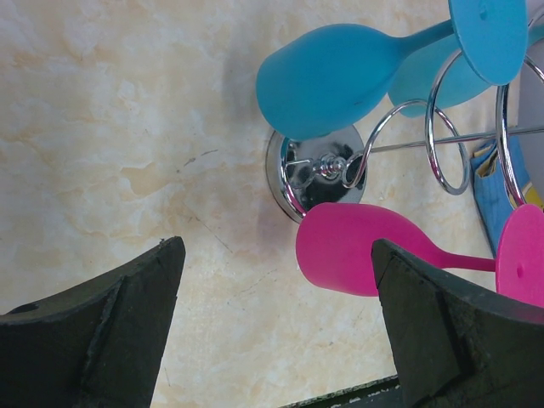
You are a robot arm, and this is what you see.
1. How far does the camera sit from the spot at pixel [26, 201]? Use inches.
Approximately 9.8 in.
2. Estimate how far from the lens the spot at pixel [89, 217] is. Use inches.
Roughly 10.8 in.
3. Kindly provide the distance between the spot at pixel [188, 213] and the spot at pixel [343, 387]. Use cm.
It's about 31.6 cm.
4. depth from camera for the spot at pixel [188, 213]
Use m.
I'd estimate 0.320 m.
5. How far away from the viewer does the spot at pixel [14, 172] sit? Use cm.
The camera is 24.6 cm from the spot at pixel [14, 172].
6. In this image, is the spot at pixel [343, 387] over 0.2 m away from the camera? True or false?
True.
